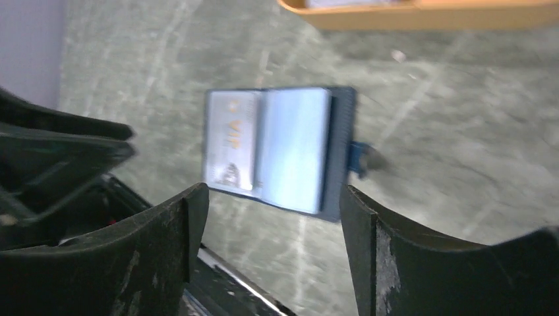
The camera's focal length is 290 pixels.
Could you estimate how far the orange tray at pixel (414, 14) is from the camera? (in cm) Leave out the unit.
15.7

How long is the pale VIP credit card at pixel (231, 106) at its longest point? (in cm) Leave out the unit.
9.5

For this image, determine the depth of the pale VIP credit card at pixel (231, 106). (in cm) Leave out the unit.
26.8

